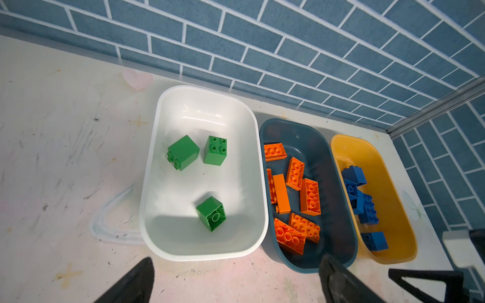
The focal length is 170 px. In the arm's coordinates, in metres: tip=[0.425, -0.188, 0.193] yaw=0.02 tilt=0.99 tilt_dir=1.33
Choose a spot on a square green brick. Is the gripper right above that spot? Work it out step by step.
Square green brick: pixel (211, 212)
Spot straight below the gripper: (196, 261)
Offset right in the image ≈ 0.021 m
Offset up in the image ≈ 0.057 m
Image right, in the arm's axes = (cos(yaw), sin(yaw)) = (cos(0.02), sin(0.02)) = (1.000, 0.020)
Image up, in the arm's axes = (-sin(yaw), cos(yaw)) = (-0.020, 1.000)
Move = offset right * image right + offset up * image up = 0.021 * (1.000, 0.020) + 0.057 * (-0.020, 1.000) = (0.020, 0.057) m
Goal = tip + move = (0.425, -0.188) + (0.020, 0.057) = (0.445, -0.131) m
Length of the move = sqrt(0.020^2 + 0.057^2) = 0.060 m
Lined up (within 0.02 m)? 0.060 >= 0.02, so no
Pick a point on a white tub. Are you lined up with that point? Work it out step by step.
White tub: pixel (196, 111)
Spot straight below the gripper: (196, 261)
Offset right in the image ≈ -0.017 m
Offset up in the image ≈ 0.233 m
Image right, in the arm's axes = (cos(yaw), sin(yaw)) = (cos(0.02), sin(0.02)) = (1.000, 0.020)
Image up, in the arm's axes = (-sin(yaw), cos(yaw)) = (-0.020, 1.000)
Move = offset right * image right + offset up * image up = -0.017 * (1.000, 0.020) + 0.233 * (-0.020, 1.000) = (-0.022, 0.233) m
Goal = tip + move = (0.425, -0.188) + (-0.022, 0.233) = (0.403, 0.045) m
Length of the move = sqrt((-0.022)^2 + 0.233^2) = 0.234 m
Lined up (within 0.02 m)? 0.234 >= 0.02, so no
